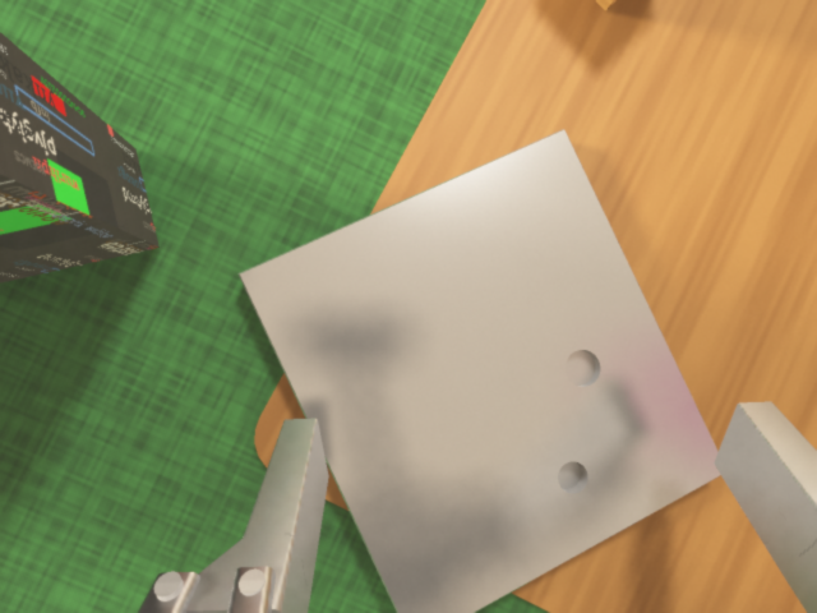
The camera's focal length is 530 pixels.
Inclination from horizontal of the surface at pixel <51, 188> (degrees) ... 90
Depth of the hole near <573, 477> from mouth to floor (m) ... 0.005
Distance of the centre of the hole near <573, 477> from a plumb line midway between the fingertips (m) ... 0.027
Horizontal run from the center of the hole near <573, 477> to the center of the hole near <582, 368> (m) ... 0.033
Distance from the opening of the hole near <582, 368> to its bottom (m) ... 0.004
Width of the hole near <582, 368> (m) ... 0.011
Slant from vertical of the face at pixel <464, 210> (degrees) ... 90
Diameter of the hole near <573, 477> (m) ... 0.009
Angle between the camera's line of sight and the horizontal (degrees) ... 83
